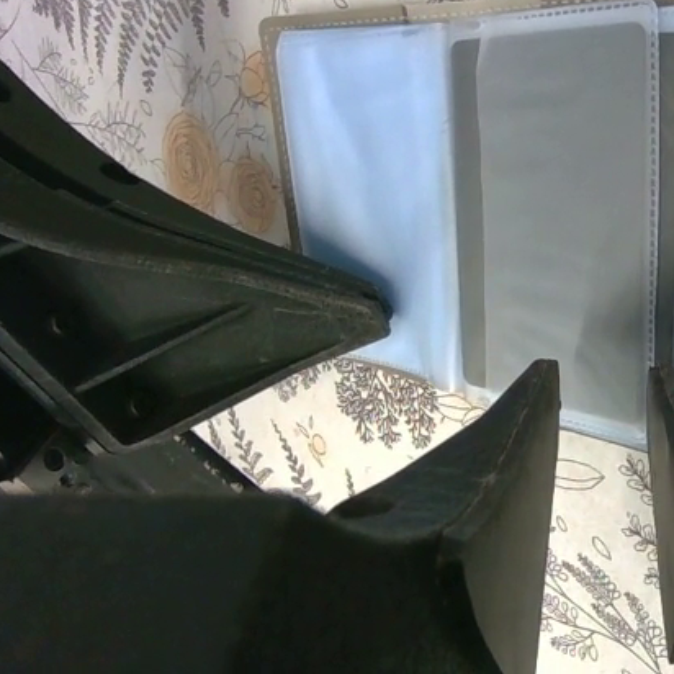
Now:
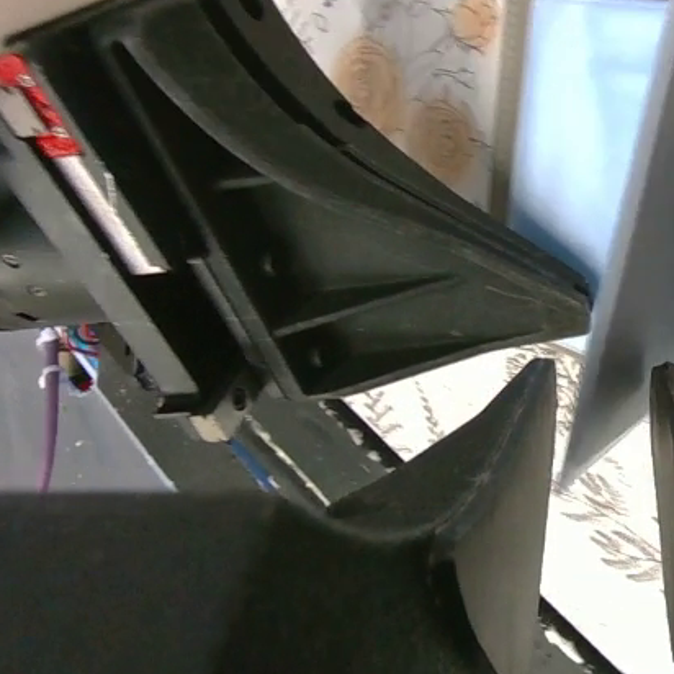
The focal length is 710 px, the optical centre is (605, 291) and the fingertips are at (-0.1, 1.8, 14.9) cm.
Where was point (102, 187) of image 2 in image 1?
out of view
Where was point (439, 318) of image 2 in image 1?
[242, 348]
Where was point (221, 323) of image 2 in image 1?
[20, 390]
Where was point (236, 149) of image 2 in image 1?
out of view
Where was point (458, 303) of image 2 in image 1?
[255, 330]
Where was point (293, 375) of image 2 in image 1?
[105, 427]
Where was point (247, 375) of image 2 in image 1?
[62, 436]
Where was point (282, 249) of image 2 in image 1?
[73, 310]
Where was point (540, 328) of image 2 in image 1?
[339, 338]
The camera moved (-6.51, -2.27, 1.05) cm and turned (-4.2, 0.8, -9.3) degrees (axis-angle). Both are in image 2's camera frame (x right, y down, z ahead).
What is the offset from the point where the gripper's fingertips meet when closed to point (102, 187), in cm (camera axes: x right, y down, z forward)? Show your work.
Same point in image 1: out of view, so can't triangulate
Depth by eye ≈ 14.0 cm
Right of the camera ≈ -10.1 cm
Down from the camera ≈ -2.1 cm
From the fingertips = (right, down, depth) - fingertips = (-10.1, -2.1, 14.0) - (-0.1, 1.8, 14.9) = (-10.0, -3.9, -0.9) cm
Between the fingers? no
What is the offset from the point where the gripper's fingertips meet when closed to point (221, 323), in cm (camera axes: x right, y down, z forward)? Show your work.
Same point in image 1: (20, 390)
Lens distortion: small
With the camera's turn undone = (20, 390) rotated by (4.2, -0.8, 9.3) degrees = (1, 241)
Disparity in x = 1 - 221 = -220 px
Pixels from centre = 1 - 605 = -604 px
Depth = (focal length · move right - pixels from centre · move ahead) / disparity = (710 · (-6.51) - (-604) · 1.05) / (-220) = (-4622.1 - (-634.2)) / (-220) = -3987.9 / (-220) = 18.1 cm
Right of the camera = (x - centre x) · depth / focal length = (221 - 605) · 18.1 / 710 = -9.8 cm
Down from the camera = (y - centre y) · depth / focal length = (323 - 291) · 18.1 / 710 = 0.8 cm
From the fingertips = (right, down, depth) - fingertips = (-9.8, 0.8, 18.1) - (-0.1, 1.8, 14.9) = (-9.7, -1.0, 3.2) cm
Between the fingers? no
